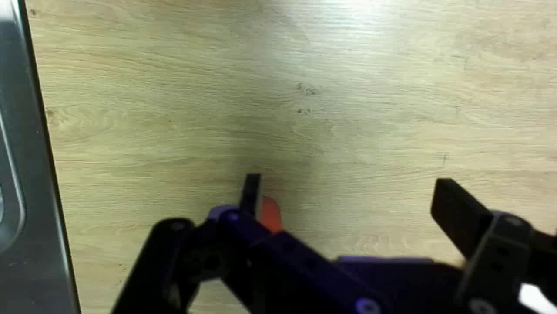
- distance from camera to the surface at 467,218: 5 inches.
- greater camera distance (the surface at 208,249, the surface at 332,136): The surface at 332,136.
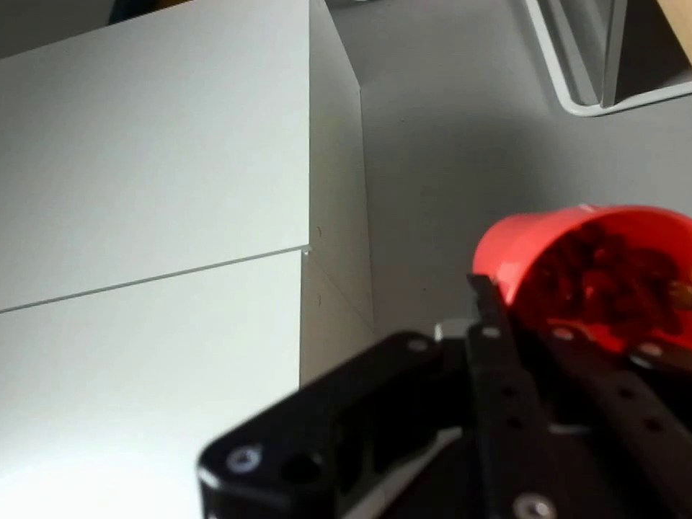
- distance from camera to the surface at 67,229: 34 inches.
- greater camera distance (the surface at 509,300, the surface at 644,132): The surface at 644,132.
